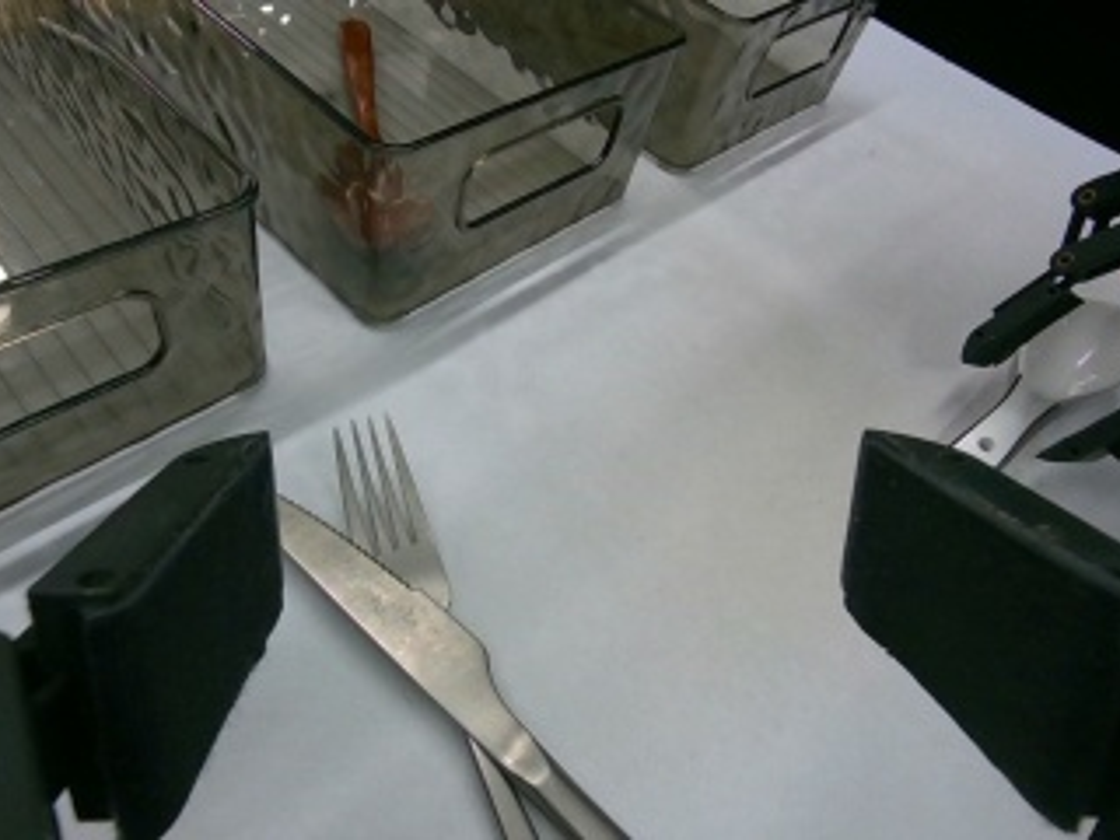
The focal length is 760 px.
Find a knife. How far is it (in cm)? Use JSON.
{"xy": [407, 624], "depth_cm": 21.0}
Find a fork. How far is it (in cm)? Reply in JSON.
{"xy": [386, 526], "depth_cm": 23.2}
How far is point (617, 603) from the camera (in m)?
0.23
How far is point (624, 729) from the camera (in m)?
0.21
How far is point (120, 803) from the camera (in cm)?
6.7
